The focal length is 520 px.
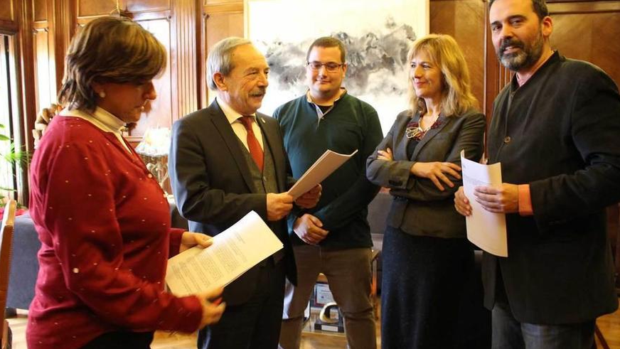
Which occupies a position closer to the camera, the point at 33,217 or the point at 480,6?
the point at 33,217

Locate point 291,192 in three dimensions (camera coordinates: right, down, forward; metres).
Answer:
(-0.06, 0.06, 1.82)

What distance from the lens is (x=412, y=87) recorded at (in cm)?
214

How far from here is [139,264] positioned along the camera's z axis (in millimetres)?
1150

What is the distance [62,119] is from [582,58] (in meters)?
4.42

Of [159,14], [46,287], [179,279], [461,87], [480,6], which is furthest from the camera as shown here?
[159,14]

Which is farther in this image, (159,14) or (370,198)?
(159,14)

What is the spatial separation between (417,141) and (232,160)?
742 millimetres

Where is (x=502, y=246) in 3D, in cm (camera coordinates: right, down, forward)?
(57, 21, 154)

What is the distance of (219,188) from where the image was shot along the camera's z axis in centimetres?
183

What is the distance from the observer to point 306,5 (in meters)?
5.03

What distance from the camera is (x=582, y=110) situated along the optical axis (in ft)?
4.66

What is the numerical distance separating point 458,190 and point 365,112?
0.82 metres

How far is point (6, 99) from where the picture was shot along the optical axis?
19.8 ft

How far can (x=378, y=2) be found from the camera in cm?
476

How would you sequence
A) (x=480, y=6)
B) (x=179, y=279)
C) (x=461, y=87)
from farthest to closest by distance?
(x=480, y=6) > (x=461, y=87) > (x=179, y=279)

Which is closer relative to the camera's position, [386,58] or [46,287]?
[46,287]

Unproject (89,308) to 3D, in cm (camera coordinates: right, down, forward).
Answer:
(-47, 28, 111)

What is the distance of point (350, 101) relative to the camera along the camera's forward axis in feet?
8.17

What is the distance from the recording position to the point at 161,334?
3.39 meters

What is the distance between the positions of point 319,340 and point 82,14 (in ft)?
15.2

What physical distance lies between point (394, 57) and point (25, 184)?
442 centimetres

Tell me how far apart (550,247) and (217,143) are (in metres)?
1.11
